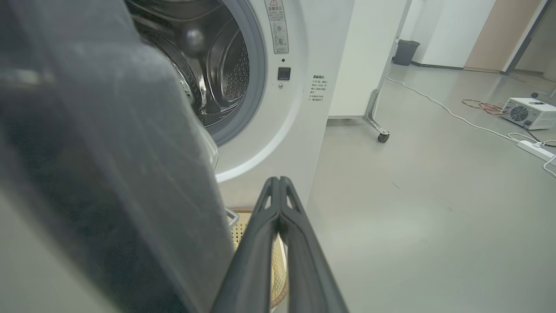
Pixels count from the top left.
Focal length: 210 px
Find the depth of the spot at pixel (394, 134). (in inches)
48.9 inches.

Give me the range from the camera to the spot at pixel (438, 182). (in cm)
90.9 centimeters.

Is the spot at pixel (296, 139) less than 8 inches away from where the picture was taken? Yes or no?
No.

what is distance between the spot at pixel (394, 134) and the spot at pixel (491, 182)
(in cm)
48.8 centimeters.

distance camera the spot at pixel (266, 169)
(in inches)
18.8 inches.

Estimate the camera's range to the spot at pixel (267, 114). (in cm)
41.6 centimeters.

